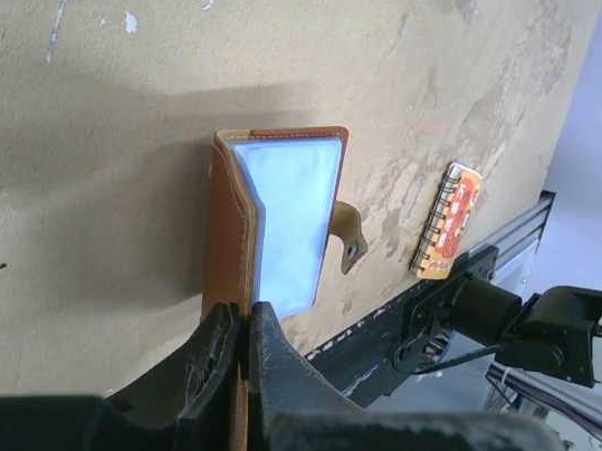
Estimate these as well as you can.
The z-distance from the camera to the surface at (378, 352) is 45.2 cm.
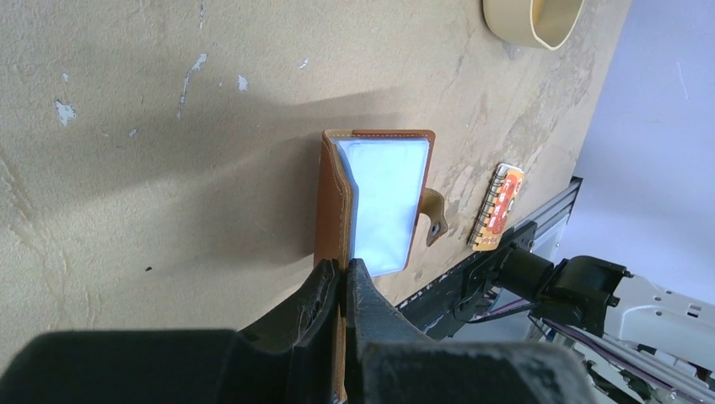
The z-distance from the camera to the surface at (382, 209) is 22.0 cm.
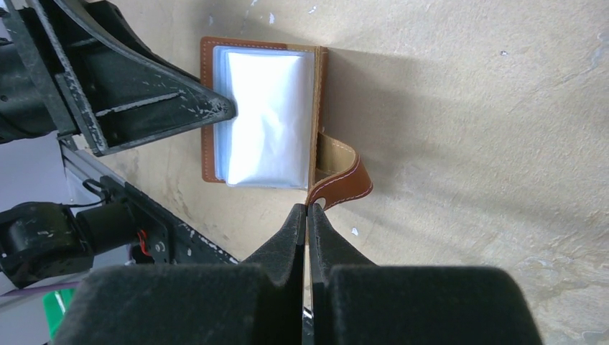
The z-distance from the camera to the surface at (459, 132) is 16.6 cm.
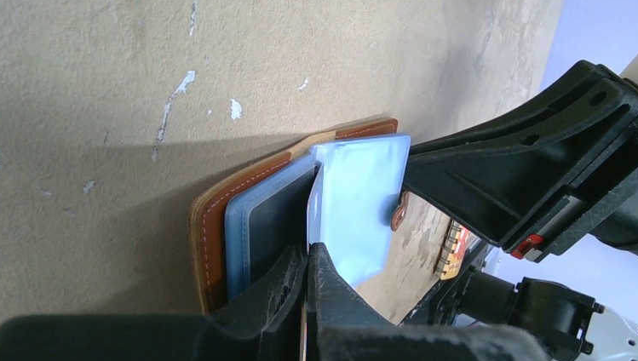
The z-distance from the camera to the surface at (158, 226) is 12.1 cm.
